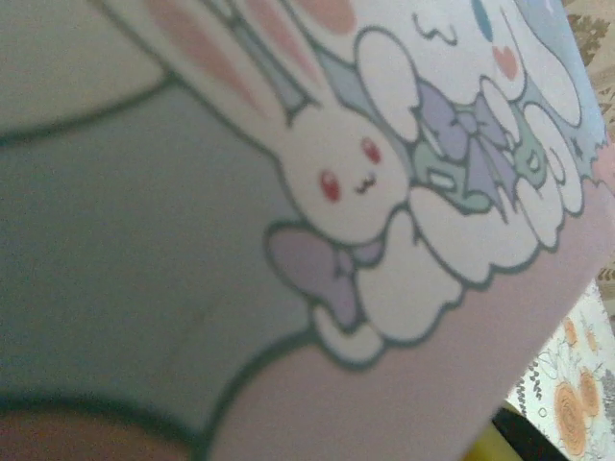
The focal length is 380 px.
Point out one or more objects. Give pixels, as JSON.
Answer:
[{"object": "box lid", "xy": [384, 192]}]

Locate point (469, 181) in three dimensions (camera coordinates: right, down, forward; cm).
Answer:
(2.1, -0.7, 4.8)

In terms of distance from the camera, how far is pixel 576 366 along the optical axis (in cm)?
23.9

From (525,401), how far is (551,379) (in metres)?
0.04

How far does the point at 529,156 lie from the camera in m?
0.06

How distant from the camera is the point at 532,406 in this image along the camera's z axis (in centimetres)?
19.0

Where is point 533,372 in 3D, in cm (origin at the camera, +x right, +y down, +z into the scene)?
(12.1, 7.6, 20.0)

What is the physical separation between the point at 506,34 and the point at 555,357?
0.22 metres

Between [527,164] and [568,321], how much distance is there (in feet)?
0.81

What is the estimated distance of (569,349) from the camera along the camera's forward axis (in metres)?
0.24

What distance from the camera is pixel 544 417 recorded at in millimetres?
195

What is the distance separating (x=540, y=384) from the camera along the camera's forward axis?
0.662ft

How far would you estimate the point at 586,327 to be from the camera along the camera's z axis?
0.27m

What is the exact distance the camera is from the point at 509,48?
0.07 metres
